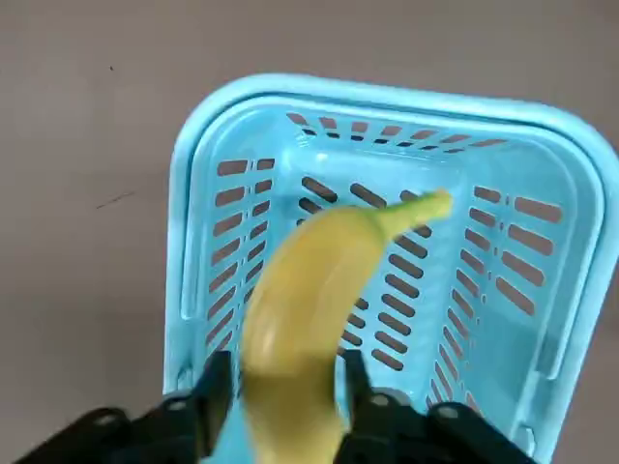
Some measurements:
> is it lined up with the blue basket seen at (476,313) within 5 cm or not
No
